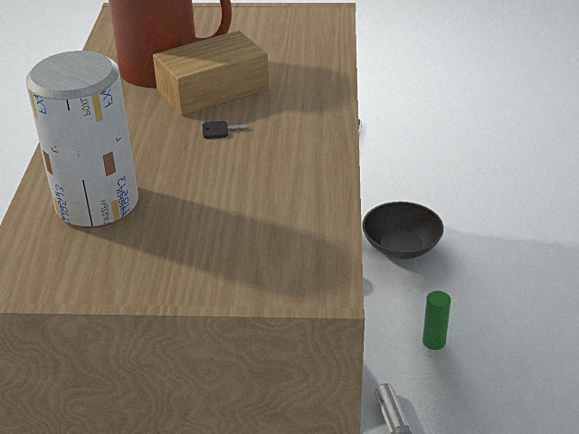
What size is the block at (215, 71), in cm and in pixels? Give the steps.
Physical size ~ 10.6 cm
Edge pixels: (158, 87), (266, 57)
Size in the image = sqrt((266 - 158)**2 + (87 - 57)**2) = 112 px
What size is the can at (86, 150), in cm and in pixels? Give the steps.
Physical size ~ 13.3 cm
Edge pixels: (67, 51), (102, 225)
Size in the image = sqrt((102 - 67)**2 + (225 - 51)**2) = 177 px
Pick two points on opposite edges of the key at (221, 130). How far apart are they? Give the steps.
Physical size ~ 3.5 cm
Edge pixels: (203, 130), (242, 130)
Size in the image = 242 - 203 = 39 px
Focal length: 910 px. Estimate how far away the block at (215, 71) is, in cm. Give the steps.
Depth = focal length * physical size / size in the image = 910 * 10.6 / 112 = 86.1 cm
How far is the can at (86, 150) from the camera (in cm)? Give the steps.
Depth = focal length * physical size / size in the image = 910 * 13.3 / 177 = 68.4 cm
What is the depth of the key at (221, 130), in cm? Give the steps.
Depth = focal length * physical size / size in the image = 910 * 3.5 / 39 = 81.7 cm
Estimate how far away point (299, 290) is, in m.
0.643
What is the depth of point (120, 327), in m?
0.635
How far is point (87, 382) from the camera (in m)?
0.672
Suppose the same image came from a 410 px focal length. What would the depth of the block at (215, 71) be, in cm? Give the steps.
Depth = focal length * physical size / size in the image = 410 * 10.6 / 112 = 38.8 cm
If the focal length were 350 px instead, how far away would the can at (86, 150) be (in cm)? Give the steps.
Depth = focal length * physical size / size in the image = 350 * 13.3 / 177 = 26.3 cm
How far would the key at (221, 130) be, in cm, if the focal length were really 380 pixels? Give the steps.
Depth = focal length * physical size / size in the image = 380 * 3.5 / 39 = 34.1 cm
